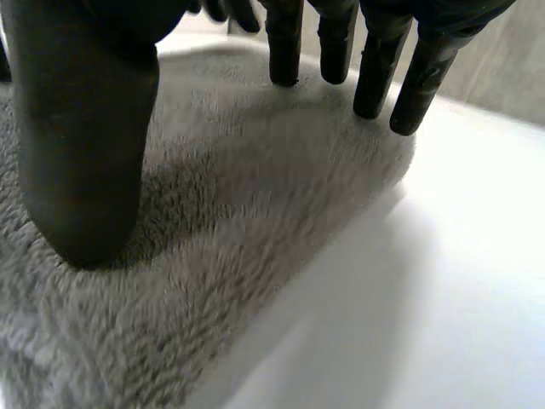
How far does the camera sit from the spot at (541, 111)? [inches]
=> Roughly 18.5 in from the viewpoint.
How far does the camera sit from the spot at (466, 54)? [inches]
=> Roughly 20.1 in from the viewpoint.
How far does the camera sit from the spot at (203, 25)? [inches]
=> Roughly 30.0 in from the viewpoint.
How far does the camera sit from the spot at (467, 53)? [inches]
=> Roughly 20.1 in from the viewpoint.
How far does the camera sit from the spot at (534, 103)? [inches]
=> Roughly 18.6 in from the viewpoint.
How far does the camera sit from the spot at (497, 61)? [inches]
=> Roughly 19.2 in from the viewpoint.
